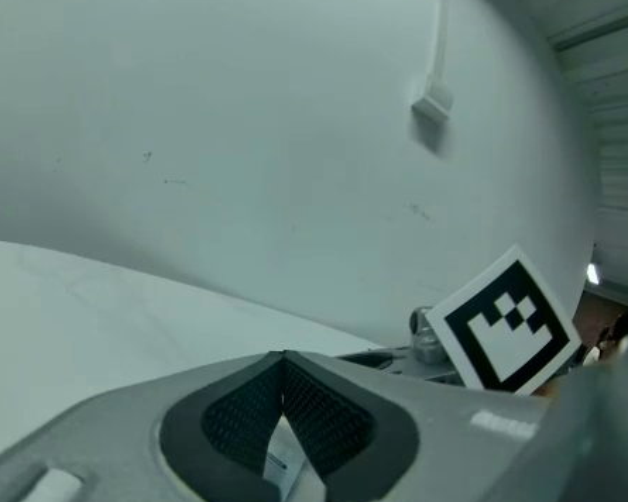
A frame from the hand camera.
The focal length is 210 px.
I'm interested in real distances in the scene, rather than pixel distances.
The distance separating the spot at pixel (340,278) and the spot at pixel (477,233) is roughly 449mm.
The spot at pixel (477,233) and the spot at pixel (290,222) differ in depth, and the closer of them is the spot at pixel (290,222).
The spot at pixel (268,296) sits 435mm from the camera.
Judging by eye, the spot at pixel (340,278) is 469mm from the camera.
Seen from the camera, the spot at pixel (333,98) lies at a depth of 393mm.
In this image, the depth of the spot at pixel (218,212) is roughly 378mm.
The camera sees the spot at pixel (242,71) at a depth of 338mm.
